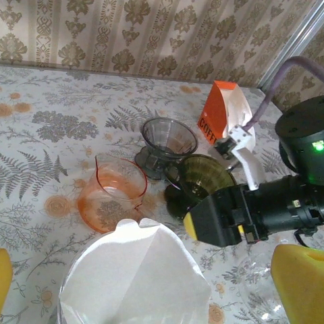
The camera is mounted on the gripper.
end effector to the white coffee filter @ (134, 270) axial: 9 cm
